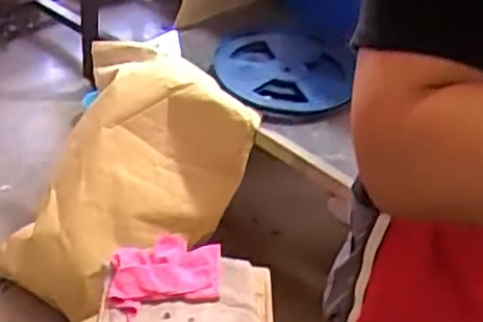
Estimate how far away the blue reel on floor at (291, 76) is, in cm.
168.3
